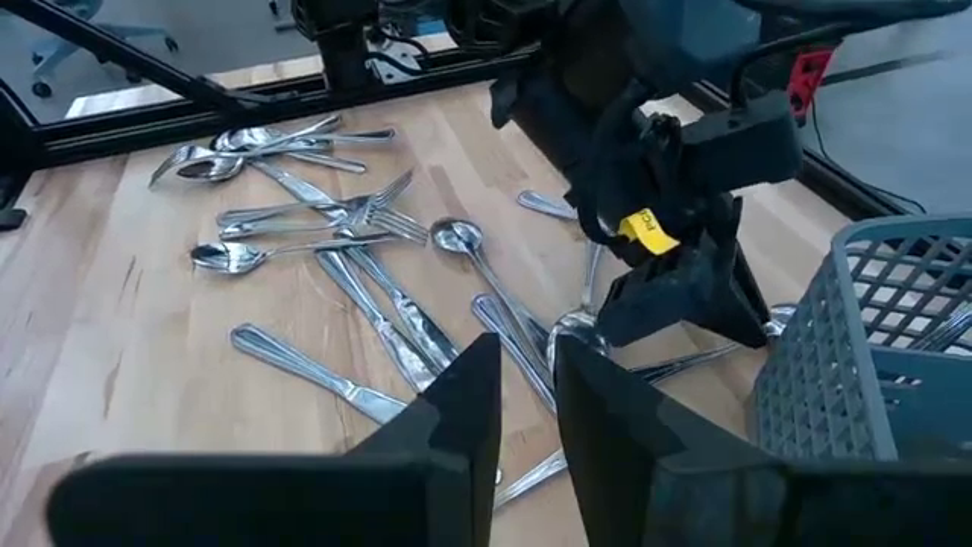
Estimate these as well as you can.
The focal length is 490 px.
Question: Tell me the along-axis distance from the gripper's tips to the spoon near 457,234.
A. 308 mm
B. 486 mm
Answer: A

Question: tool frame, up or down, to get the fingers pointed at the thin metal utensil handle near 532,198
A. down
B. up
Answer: A

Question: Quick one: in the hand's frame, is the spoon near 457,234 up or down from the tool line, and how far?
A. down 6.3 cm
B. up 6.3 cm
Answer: A

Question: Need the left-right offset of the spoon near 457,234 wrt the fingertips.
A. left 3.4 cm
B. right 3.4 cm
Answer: A

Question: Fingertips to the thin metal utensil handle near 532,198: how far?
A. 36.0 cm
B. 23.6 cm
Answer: A

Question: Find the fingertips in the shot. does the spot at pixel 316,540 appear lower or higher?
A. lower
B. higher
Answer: A

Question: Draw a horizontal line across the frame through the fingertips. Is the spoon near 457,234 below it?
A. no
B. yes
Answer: A

